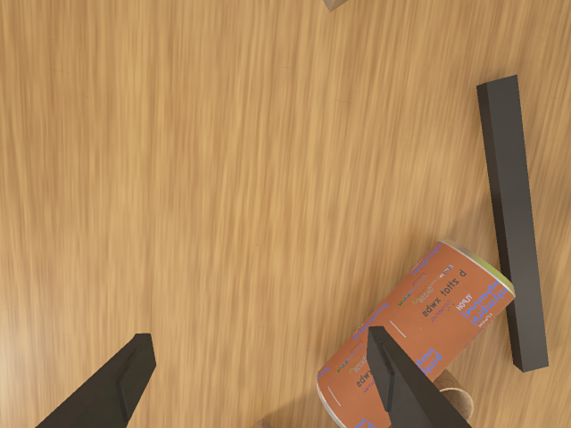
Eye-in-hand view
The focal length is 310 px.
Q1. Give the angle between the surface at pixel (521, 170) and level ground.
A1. 0 degrees

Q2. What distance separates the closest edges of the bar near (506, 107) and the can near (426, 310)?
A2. 2.0 centimeters

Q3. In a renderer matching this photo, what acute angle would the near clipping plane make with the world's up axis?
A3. 79 degrees

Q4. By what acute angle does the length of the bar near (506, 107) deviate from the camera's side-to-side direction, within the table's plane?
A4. 76 degrees

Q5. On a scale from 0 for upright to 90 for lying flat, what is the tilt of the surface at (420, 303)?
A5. 36 degrees

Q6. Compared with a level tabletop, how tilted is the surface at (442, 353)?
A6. 7 degrees

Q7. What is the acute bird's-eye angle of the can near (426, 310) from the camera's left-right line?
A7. 51 degrees

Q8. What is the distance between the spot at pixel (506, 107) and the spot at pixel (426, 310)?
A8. 13.9 centimeters

